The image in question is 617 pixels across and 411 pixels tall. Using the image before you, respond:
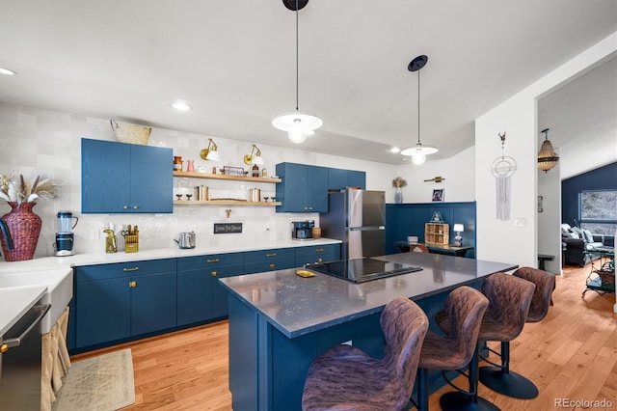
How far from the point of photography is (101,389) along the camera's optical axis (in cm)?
203

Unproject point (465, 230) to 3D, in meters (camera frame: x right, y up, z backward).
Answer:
(2.82, -0.44, -4.84)

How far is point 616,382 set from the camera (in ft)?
7.01

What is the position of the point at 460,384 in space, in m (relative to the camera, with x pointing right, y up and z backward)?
(1.20, -1.41, -2.12)

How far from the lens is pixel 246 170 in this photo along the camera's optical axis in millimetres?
3988

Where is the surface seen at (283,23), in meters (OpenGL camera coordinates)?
(-0.18, 1.35, -1.99)

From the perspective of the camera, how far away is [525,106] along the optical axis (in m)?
3.54

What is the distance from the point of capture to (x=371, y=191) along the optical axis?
15.1 feet

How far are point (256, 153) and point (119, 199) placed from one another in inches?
72.8

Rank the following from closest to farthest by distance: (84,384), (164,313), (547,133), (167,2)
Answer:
(167,2), (84,384), (164,313), (547,133)

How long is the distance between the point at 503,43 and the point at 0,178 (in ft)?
15.8

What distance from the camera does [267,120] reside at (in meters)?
3.19

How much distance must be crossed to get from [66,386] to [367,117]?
389 centimetres

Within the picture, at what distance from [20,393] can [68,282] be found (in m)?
1.10

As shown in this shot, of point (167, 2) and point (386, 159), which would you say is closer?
point (167, 2)

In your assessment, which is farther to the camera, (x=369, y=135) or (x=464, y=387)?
(x=369, y=135)

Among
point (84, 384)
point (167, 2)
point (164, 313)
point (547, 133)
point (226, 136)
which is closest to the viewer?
point (167, 2)

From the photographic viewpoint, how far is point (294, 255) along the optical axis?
378 centimetres

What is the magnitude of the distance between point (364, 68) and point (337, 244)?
8.43 ft

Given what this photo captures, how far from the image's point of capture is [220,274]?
3.15 m

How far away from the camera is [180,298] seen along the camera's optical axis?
2922mm

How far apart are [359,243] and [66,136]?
156 inches

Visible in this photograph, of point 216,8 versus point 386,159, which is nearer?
point 216,8
